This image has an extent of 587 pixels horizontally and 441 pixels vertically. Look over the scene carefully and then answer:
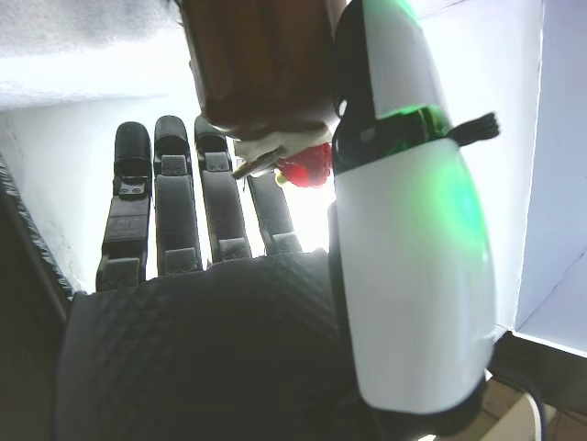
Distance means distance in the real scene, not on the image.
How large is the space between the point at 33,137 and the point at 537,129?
349mm

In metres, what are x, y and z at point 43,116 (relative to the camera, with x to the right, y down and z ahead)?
(-0.211, -0.101, 0.232)

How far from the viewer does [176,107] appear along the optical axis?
26.2cm

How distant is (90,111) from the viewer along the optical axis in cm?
24.0

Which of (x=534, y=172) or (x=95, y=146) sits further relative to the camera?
(x=95, y=146)

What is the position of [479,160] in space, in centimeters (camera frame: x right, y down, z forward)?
(9.3, -3.9, 14.5)

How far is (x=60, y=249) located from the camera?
0.863 ft

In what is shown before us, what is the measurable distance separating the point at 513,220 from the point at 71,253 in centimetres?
34.3

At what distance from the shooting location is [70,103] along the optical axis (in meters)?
0.234

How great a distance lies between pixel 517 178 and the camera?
0.444 feet

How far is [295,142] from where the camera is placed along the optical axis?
0.088 m

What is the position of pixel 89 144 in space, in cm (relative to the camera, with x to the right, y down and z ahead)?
(-18.0, -8.0, 24.7)

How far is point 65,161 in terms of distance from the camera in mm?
246

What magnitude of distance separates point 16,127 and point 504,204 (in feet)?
1.172

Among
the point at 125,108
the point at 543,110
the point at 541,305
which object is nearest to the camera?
the point at 543,110

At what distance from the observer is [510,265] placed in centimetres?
15.3

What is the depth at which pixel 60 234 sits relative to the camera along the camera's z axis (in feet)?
0.853

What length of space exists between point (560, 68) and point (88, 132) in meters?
0.322

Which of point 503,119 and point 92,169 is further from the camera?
point 92,169

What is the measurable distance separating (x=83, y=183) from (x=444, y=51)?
290mm

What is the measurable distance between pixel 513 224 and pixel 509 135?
0.146 feet

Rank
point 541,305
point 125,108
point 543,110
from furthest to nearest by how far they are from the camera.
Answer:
point 125,108 → point 541,305 → point 543,110

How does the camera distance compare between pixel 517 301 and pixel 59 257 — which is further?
pixel 59 257
